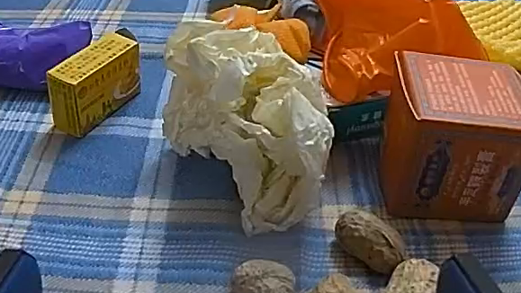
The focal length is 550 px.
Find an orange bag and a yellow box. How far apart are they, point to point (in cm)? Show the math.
Orange bag: at (375, 16), depth ≈ 21.6 cm
Yellow box: at (95, 82), depth ≈ 21.5 cm
Gap across the image ≈ 11.5 cm
Depth gap = 21.6 − 21.5 = 0.1 cm
Distance = √(gap across the image² + depth gap²) = √(11.5² + 0.1²) = 11.5 cm
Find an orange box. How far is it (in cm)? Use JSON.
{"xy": [465, 126], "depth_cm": 16.5}
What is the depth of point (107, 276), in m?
0.162
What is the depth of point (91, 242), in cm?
17.4
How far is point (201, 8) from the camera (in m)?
0.323
